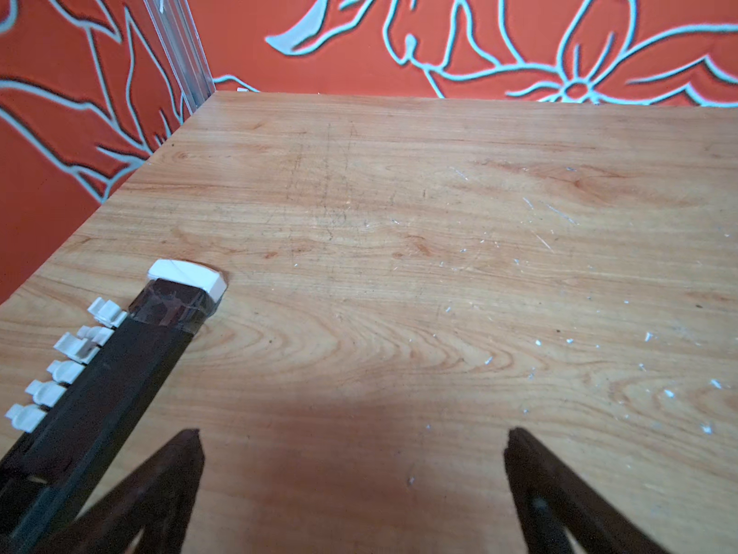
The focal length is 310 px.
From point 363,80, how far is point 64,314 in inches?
15.58

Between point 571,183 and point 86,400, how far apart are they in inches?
14.77

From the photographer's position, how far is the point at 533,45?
1.194ft

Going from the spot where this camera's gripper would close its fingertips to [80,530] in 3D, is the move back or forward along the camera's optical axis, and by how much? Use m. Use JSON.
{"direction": "back", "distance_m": 0.039}

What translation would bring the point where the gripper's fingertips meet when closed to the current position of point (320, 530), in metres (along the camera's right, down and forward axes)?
(-0.015, 0.054, 0.038)

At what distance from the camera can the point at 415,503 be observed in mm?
141

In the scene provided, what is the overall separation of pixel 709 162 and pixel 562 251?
198 millimetres

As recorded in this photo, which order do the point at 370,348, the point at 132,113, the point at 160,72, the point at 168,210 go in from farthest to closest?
1. the point at 160,72
2. the point at 132,113
3. the point at 168,210
4. the point at 370,348

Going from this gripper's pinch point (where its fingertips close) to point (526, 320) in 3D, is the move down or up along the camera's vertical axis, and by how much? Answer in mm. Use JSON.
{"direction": "up", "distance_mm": 23}

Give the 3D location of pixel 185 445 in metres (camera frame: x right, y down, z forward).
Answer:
(-0.052, 0.045, 0.086)

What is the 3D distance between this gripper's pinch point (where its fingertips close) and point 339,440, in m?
0.07

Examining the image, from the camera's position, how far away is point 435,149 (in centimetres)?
32.3

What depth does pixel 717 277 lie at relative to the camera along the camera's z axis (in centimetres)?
21.7

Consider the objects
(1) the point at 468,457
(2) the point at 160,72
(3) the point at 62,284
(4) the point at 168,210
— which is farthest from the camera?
(2) the point at 160,72

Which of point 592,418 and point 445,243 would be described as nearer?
point 592,418

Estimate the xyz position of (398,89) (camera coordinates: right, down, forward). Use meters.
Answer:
(0.038, -0.234, 0.410)

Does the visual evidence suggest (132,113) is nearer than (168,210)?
No

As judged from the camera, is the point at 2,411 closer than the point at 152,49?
Yes

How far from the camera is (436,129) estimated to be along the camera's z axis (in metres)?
0.35

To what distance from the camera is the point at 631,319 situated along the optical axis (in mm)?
198

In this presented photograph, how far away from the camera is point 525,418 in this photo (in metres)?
0.16

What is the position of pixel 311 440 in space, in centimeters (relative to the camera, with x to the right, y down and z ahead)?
(-2.9, 7.6, 15.6)

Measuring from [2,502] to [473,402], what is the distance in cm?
21.5

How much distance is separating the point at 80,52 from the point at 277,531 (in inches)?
16.54

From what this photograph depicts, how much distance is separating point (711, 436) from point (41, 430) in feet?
1.06

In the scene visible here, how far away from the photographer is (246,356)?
0.18m

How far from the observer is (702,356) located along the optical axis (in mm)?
183
